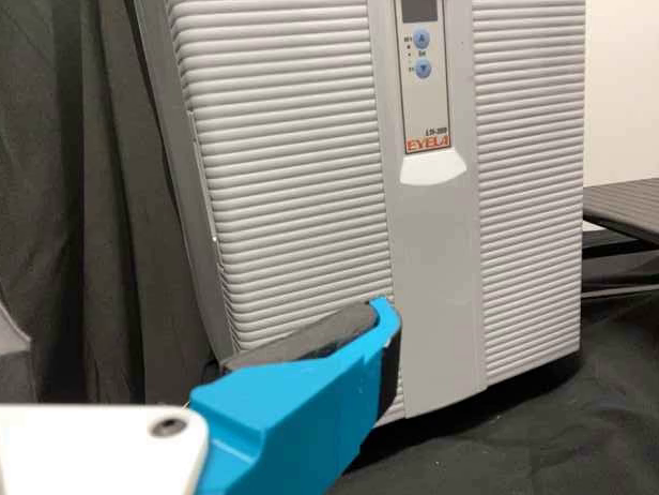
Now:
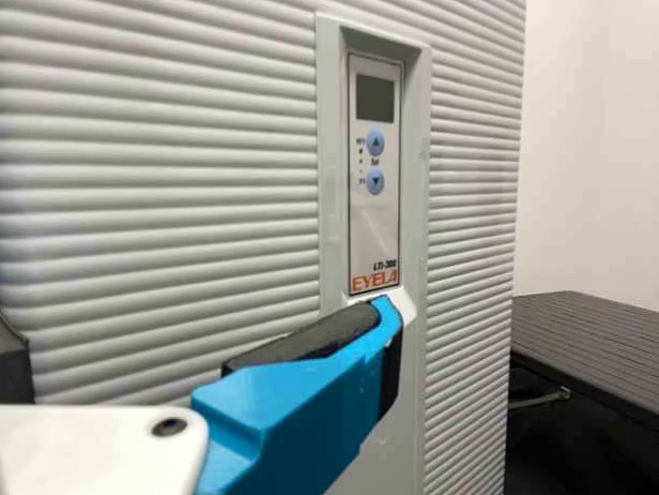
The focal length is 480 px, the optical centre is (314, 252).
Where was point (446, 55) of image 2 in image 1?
out of view
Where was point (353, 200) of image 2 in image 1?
[404, 85]
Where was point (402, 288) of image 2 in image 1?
[453, 150]
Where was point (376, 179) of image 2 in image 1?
[423, 66]
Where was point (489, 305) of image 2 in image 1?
[552, 165]
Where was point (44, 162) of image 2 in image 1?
[209, 79]
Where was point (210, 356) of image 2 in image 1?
[306, 188]
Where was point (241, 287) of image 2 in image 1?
[323, 147]
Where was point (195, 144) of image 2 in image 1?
[286, 58]
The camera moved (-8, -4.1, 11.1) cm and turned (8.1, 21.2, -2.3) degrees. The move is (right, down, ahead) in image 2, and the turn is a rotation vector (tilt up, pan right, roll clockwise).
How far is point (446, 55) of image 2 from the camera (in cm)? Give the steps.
In image 1: out of view, so can't triangulate
Estimated depth ≈ 26.3 cm
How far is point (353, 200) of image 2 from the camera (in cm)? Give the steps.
In image 1: (404, 85)
Lens distortion: small
Corrected for the turn = (404, 85) rotated by (-8.1, -21.2, 2.3) degrees = (229, 159)
Disparity in x = 229 - 353 = -124 px
Pixels from centre = 229 - 314 = -85 px
Depth = (focal length · move right - pixels from centre · move ahead) / disparity = (480 · (-8) - (-85) · 11.1) / (-124) = (-3840 - (-943.5)) / (-124) = -2896.5 / (-124) = 23.4 cm
